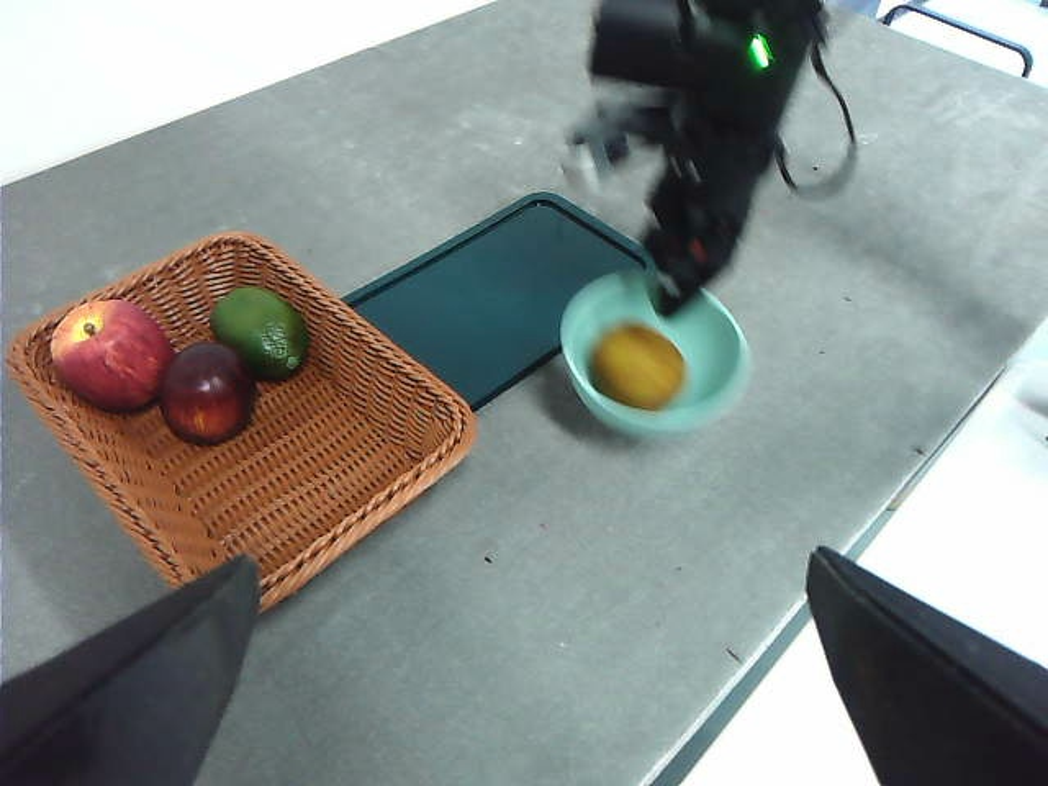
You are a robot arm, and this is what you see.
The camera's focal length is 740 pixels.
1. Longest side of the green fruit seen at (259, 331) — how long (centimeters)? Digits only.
7.2
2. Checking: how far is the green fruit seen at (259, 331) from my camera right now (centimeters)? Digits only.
52.3
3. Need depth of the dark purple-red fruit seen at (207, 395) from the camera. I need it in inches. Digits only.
19.0
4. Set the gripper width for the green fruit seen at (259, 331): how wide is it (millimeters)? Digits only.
50
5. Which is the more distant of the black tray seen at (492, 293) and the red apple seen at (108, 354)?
black tray
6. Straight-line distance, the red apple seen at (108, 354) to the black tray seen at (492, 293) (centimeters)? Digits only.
29.0
